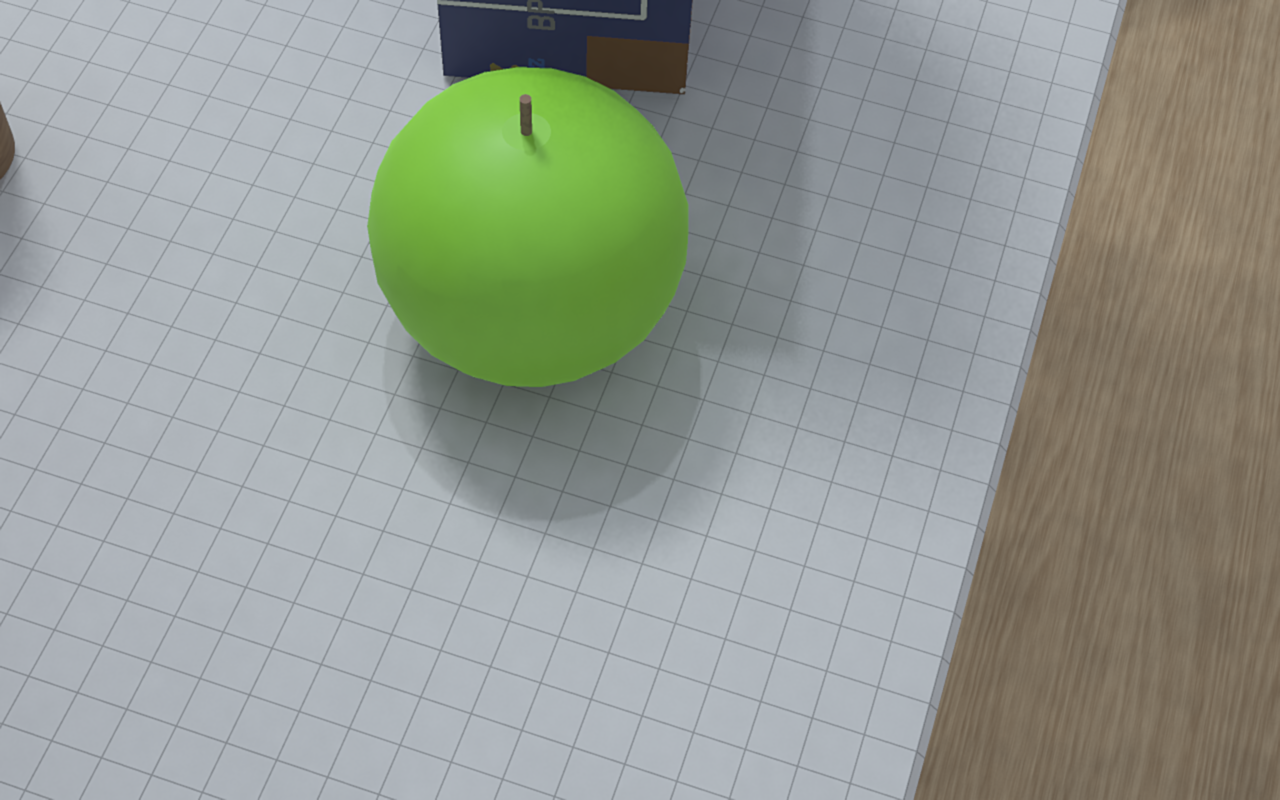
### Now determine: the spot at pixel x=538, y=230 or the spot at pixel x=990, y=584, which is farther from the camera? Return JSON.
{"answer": "spot at pixel x=990, y=584"}

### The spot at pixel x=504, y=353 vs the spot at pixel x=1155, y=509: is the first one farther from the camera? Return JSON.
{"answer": false}

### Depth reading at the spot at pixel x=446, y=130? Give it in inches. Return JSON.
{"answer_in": 15.6}

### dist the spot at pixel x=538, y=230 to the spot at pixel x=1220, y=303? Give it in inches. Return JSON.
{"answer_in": 41.9}

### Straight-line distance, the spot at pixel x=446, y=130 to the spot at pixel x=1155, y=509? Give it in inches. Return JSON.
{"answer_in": 37.7}

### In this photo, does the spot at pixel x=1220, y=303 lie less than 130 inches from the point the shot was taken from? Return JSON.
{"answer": true}

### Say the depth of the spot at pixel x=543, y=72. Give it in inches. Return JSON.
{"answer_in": 16.1}

